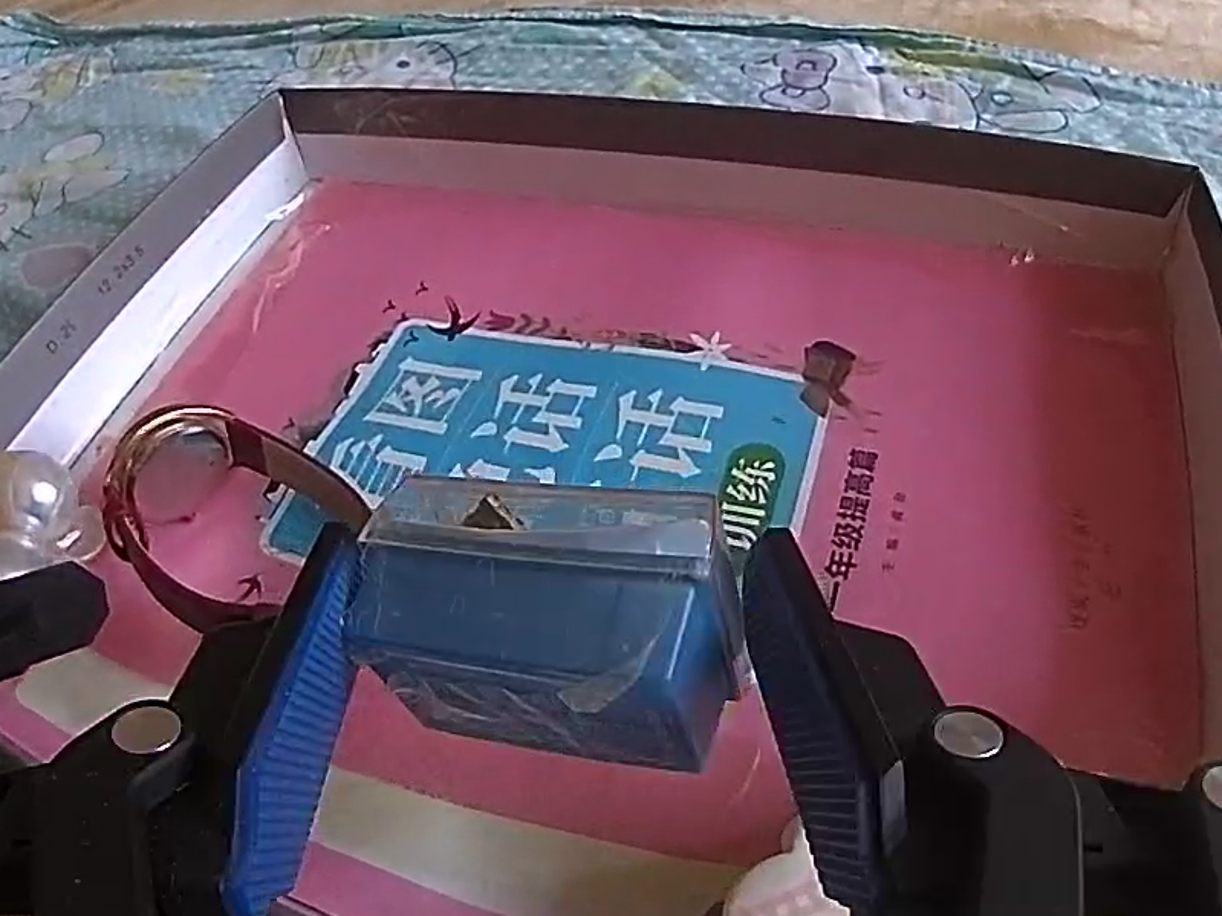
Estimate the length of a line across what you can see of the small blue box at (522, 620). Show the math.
Physical size ≈ 4.5 cm
Endpoints: (352, 610), (739, 635)
Size in pixels = √((739 - 352)² + (635 - 610)²) = 388 px
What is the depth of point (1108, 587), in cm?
16.9
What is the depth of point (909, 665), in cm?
8.6
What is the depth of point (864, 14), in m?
0.368
